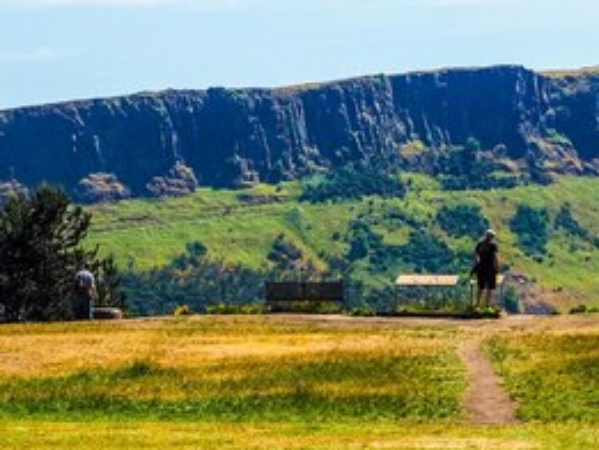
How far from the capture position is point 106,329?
65924mm

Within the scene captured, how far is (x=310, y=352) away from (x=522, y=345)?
23.5 feet

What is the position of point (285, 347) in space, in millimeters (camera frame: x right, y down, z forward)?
(-455, 4090, 58037)

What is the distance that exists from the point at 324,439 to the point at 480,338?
20.3 m

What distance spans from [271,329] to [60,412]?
1526cm

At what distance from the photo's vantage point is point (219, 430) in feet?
144

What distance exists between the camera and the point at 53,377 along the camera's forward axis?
54.1m

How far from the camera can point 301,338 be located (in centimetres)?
6089

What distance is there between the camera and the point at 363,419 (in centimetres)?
4675

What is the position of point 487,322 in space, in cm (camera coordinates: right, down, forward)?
(725, 376, 6694)

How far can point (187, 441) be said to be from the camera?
4076 centimetres

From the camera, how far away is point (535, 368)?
52.6 meters

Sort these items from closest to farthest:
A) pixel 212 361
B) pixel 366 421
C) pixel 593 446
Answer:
pixel 593 446, pixel 366 421, pixel 212 361

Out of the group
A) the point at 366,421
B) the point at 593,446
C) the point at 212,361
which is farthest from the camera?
the point at 212,361

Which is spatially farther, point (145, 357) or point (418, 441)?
point (145, 357)

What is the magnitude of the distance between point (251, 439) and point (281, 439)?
2.32 feet

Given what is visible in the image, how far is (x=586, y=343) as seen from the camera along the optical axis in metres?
55.9

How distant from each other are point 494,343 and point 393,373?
305 inches

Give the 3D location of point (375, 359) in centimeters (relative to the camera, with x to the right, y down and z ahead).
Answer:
(237, 420, 5440)

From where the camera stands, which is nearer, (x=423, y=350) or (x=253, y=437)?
(x=253, y=437)

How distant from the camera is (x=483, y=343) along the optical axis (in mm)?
59192

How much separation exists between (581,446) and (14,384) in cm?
2132
